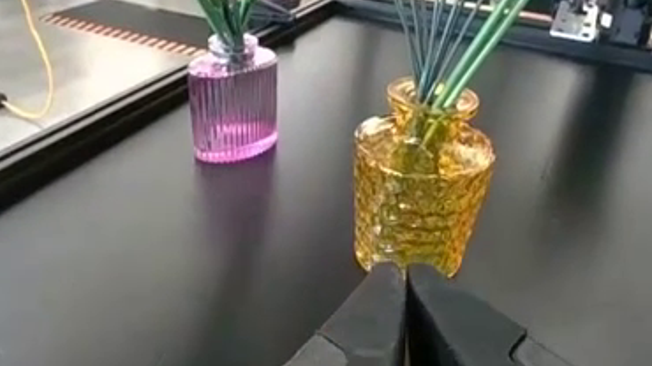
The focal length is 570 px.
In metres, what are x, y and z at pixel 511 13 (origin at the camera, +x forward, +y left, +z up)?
(0.243, -0.081, 0.074)

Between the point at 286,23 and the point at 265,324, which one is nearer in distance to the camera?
the point at 265,324

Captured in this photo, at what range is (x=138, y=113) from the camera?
0.459 metres

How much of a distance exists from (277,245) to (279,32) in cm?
38.3

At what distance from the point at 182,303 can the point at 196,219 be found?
0.074 meters

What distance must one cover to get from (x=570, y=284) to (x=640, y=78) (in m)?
0.396

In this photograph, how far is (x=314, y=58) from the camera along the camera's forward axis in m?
0.603

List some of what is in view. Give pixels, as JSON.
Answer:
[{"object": "pink glass vase", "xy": [235, 106]}, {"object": "yellow glass vase", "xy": [423, 199]}]

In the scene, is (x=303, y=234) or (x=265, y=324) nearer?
(x=265, y=324)

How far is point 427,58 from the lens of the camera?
0.275 m

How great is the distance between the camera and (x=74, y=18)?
10.800 ft

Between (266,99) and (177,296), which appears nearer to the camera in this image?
(177,296)

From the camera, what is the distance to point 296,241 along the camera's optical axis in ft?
1.103

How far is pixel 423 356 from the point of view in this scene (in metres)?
0.086

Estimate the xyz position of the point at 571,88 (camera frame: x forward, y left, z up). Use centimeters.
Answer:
(56.4, -24.9, 9.5)

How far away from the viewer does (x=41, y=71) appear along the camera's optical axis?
2653mm

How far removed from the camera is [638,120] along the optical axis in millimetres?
509

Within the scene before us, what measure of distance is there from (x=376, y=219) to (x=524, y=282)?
0.094m
